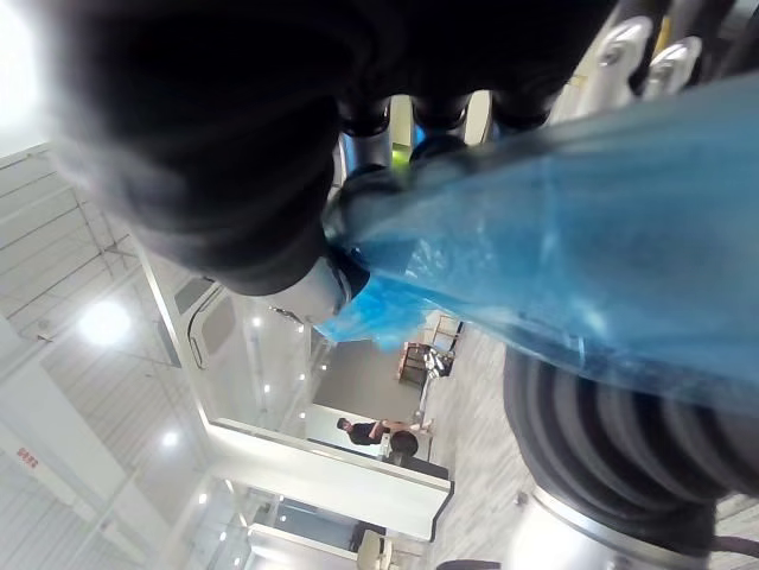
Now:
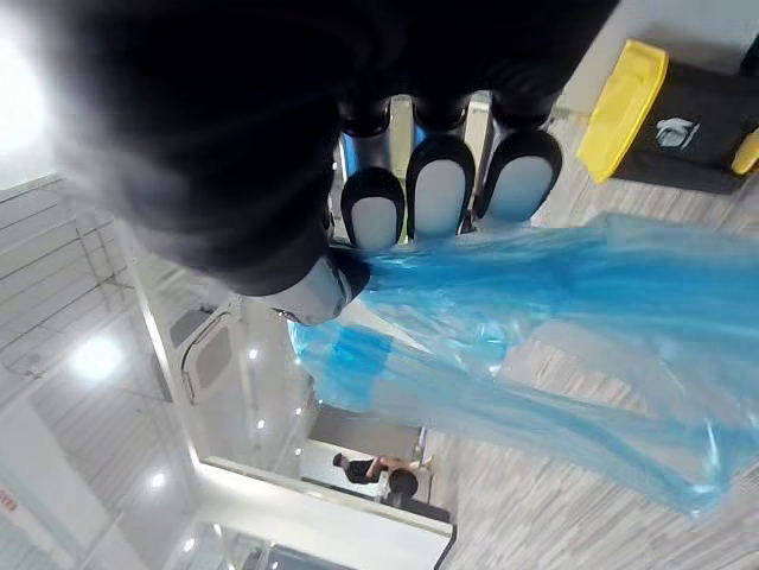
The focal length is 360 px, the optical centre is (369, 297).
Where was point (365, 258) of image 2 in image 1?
moved
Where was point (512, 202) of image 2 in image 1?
moved
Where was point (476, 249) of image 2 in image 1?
moved
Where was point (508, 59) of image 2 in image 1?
on the gripper
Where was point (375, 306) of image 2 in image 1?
hidden
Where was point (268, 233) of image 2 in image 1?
on the gripper
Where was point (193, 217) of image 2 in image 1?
on the gripper
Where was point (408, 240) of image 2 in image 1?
moved
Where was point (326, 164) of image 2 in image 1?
on the gripper
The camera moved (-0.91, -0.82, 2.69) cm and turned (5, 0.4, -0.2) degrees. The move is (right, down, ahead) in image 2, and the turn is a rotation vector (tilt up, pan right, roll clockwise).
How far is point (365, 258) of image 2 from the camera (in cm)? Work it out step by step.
Same point in image 1: it moved, so can't triangulate
Depth ~ 10.2 cm
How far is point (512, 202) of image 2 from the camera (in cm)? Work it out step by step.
Same point in image 1: it moved, so can't triangulate
Depth ~ 10.6 cm
